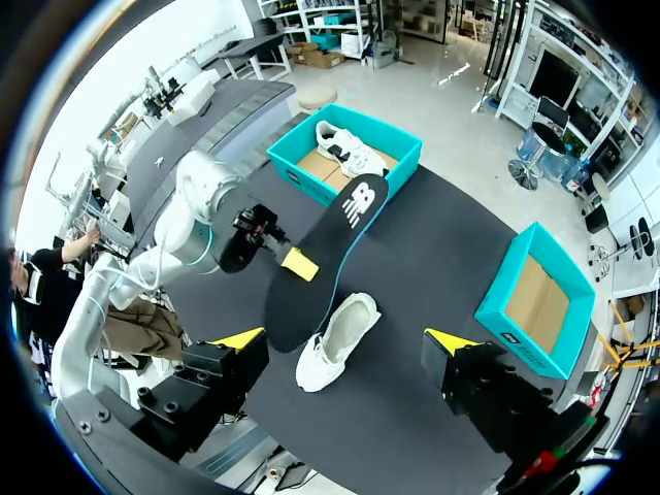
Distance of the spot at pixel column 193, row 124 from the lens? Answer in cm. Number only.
103.7
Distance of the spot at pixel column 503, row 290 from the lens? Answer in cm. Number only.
41.8
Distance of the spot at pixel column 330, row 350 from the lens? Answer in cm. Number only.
42.8
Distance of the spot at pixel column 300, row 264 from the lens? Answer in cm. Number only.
25.3
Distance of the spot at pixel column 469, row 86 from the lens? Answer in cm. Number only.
199.1
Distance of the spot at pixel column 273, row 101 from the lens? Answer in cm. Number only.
98.1
